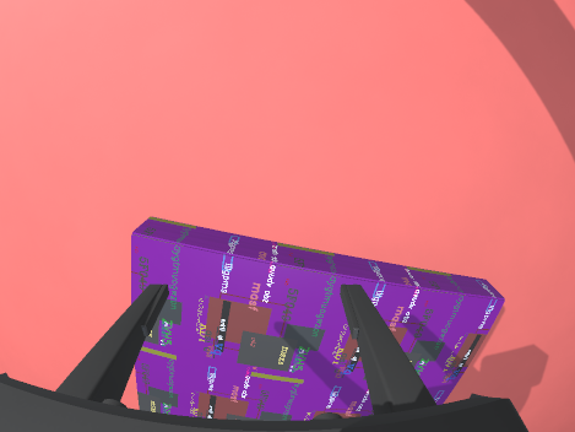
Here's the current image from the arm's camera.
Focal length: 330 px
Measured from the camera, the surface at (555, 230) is 19.3 cm away.
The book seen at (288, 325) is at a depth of 17.9 cm.
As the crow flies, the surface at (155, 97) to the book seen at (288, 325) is 14.9 cm.
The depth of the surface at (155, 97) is 16.6 cm.
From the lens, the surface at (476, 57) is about 15.8 cm away.
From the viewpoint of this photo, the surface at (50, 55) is 15.3 cm away.
